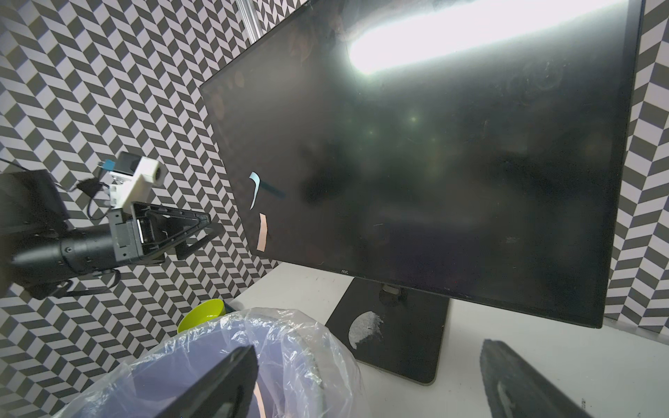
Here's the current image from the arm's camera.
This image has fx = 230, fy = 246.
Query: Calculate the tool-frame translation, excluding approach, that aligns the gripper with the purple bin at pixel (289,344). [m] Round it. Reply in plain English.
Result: The sideways and vertical offset from the gripper's axis to the purple bin at pixel (289,344) is 0.05 metres to the left and 0.09 metres down.
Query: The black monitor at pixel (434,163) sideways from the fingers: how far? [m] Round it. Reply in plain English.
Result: For the fingers to line up with the black monitor at pixel (434,163), the hand should shift 0.09 metres to the right.
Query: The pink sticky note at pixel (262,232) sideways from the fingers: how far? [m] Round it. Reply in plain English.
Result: For the fingers to line up with the pink sticky note at pixel (262,232), the hand should shift 0.18 metres to the left.
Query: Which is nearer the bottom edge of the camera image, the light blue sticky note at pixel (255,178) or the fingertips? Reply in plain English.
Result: The fingertips are nearer the bottom of the camera image than the light blue sticky note at pixel (255,178).
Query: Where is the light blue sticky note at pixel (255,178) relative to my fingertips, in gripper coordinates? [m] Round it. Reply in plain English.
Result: In the gripper frame, the offset from the fingertips to the light blue sticky note at pixel (255,178) is 0.18 metres to the left, 0.05 metres down and 0.37 metres forward.
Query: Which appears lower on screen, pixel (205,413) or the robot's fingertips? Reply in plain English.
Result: In the 2D image, pixel (205,413) appears lower than the robot's fingertips.
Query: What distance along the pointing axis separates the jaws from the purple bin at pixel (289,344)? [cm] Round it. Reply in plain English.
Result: The approach depth from the fingertips to the purple bin at pixel (289,344) is about 7 centimetres.
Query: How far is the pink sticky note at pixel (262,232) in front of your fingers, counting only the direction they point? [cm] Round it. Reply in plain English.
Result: Looking down the gripper's axis, the fingertips are behind the pink sticky note at pixel (262,232) by 37 centimetres.
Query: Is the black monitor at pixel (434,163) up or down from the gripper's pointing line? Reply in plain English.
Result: To aim directly at the black monitor at pixel (434,163), the end effector must shift, in its own frame, up.
